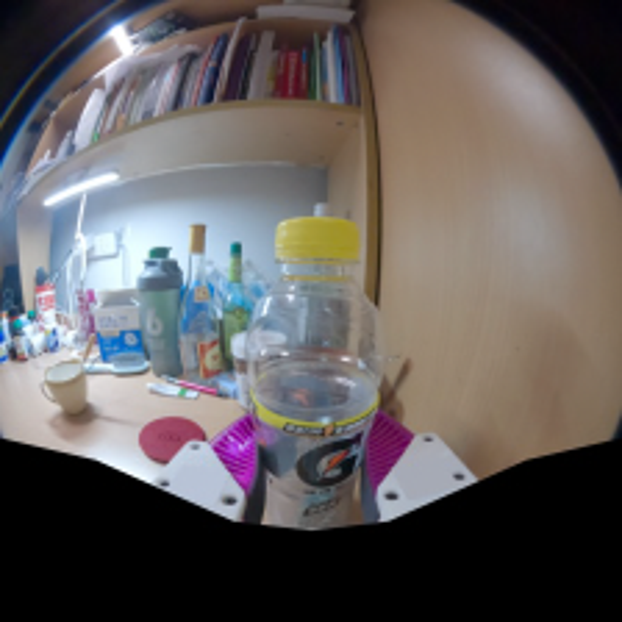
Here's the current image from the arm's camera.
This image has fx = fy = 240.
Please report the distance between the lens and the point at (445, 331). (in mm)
193 mm
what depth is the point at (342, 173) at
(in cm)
42.2 cm
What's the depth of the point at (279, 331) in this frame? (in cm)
8.6 cm
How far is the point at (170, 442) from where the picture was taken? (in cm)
22.6 cm
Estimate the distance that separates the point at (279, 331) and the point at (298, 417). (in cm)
3.2 cm
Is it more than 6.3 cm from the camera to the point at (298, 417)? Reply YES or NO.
YES
